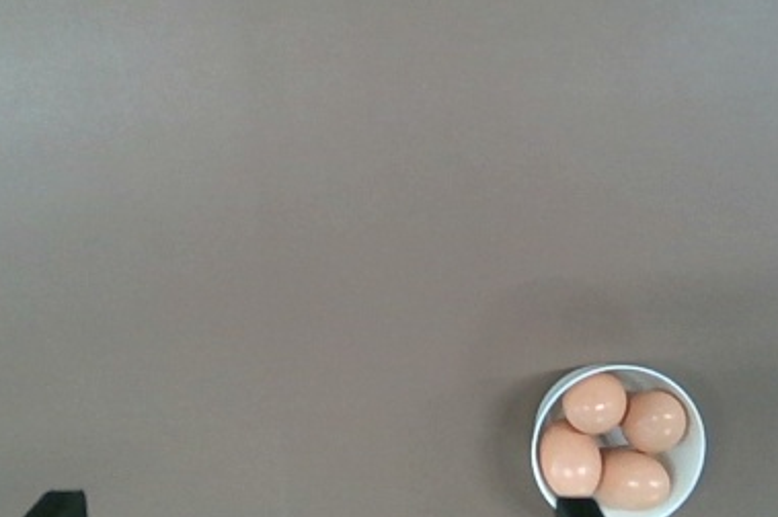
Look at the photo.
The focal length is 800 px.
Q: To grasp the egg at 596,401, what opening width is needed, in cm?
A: About 4.4 centimetres
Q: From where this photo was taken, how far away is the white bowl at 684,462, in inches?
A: About 21.8 inches
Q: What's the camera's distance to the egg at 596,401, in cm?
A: About 53.0 centimetres
